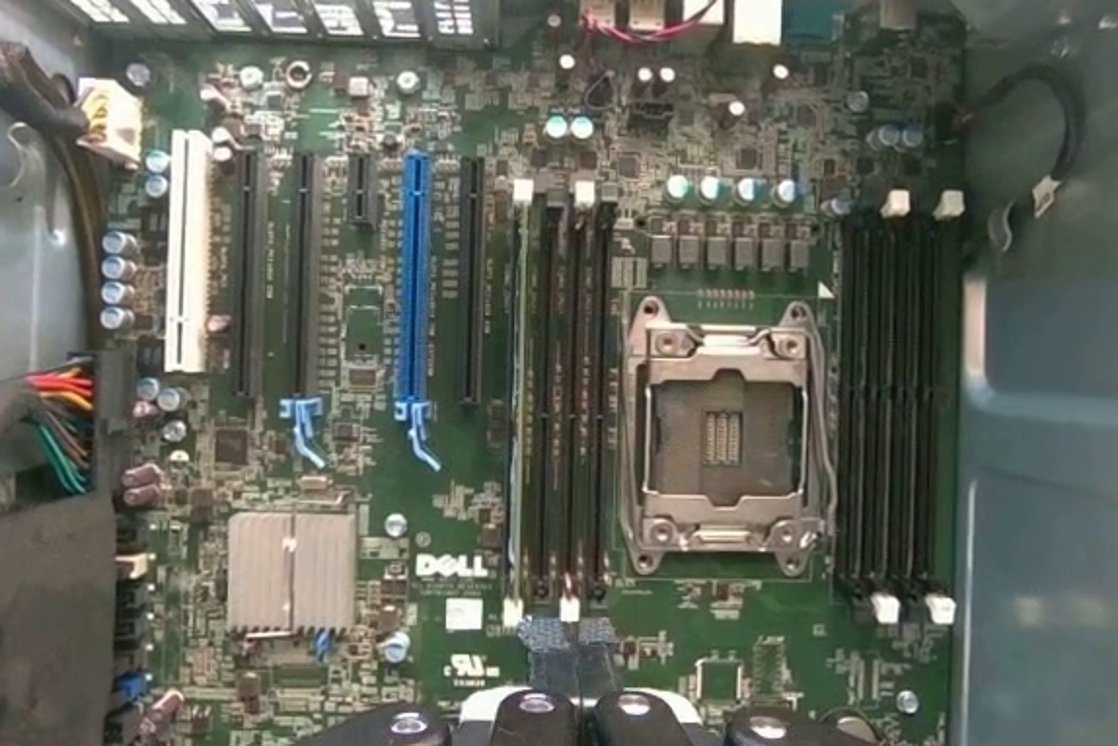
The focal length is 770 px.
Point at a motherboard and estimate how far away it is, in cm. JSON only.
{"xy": [489, 334], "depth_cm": 29.0}
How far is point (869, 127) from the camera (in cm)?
29.5
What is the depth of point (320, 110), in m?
0.289
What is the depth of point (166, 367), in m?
0.271
